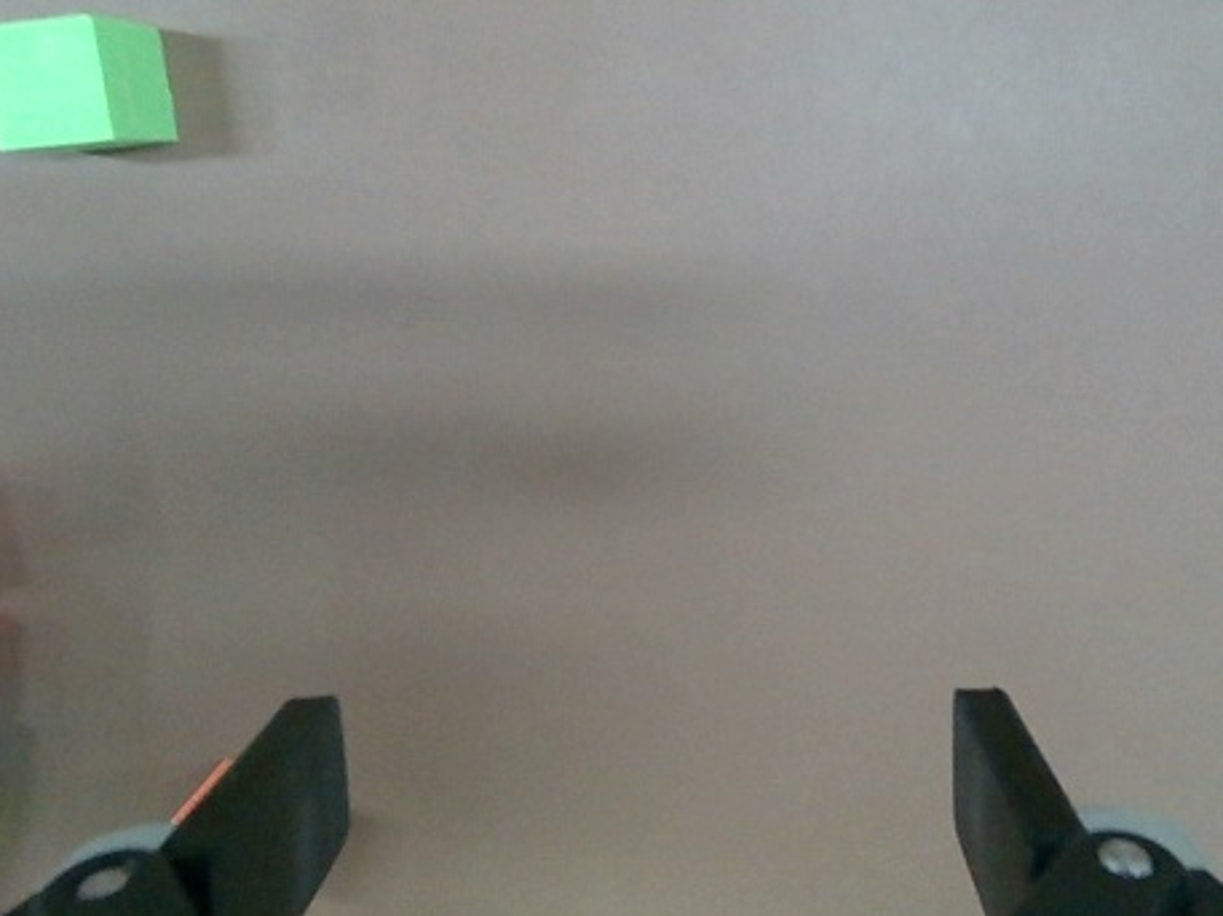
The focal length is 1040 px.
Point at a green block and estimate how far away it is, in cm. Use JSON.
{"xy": [68, 81], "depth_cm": 50.6}
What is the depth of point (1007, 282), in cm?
55.1
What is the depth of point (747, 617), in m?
0.591
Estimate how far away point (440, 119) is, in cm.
55.6
